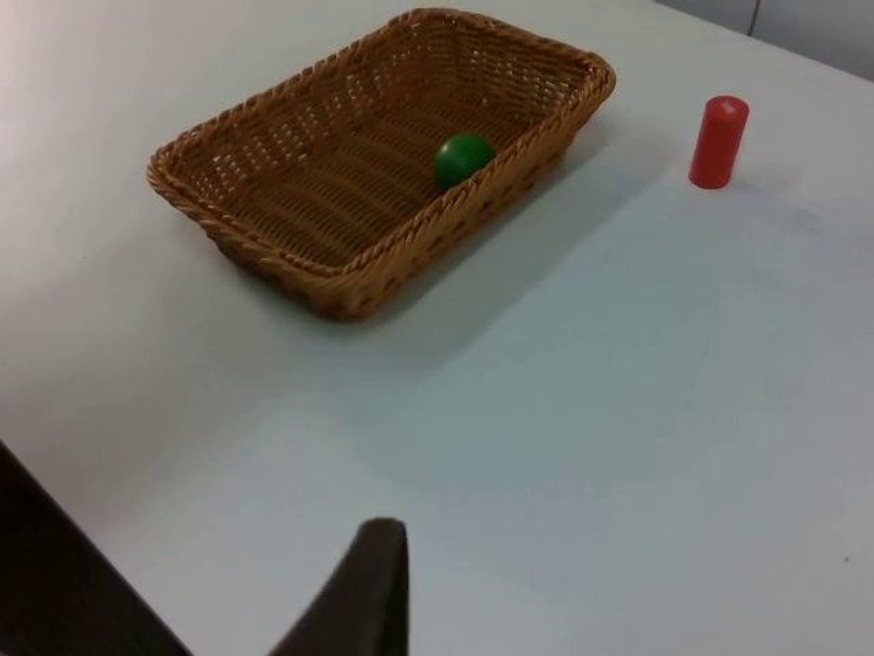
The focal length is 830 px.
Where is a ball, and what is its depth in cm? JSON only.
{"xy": [464, 159], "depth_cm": 55.8}
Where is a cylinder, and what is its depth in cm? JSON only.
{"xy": [719, 140], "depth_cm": 57.8}
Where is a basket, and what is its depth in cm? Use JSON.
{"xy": [358, 291], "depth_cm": 48.0}
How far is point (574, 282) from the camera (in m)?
0.548
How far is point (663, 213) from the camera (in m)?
0.591
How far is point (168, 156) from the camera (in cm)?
54.7
